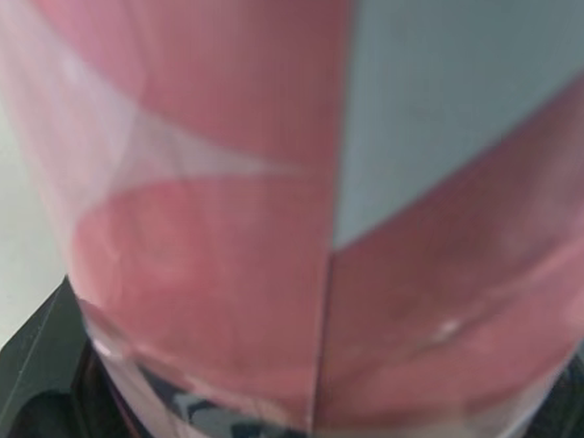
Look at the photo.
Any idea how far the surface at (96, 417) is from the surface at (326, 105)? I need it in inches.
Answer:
1.9
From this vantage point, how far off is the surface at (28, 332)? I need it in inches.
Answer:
2.6
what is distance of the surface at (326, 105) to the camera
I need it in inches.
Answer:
2.0
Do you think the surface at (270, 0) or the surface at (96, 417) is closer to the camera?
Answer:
surface at (270, 0)
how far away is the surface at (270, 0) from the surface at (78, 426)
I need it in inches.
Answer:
2.2
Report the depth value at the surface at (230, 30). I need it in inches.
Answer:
1.8
